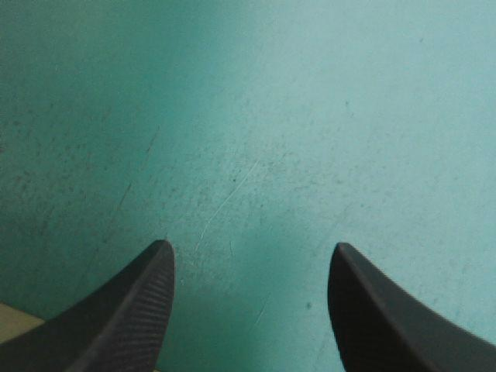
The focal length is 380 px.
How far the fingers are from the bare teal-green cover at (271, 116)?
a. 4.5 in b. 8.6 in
b
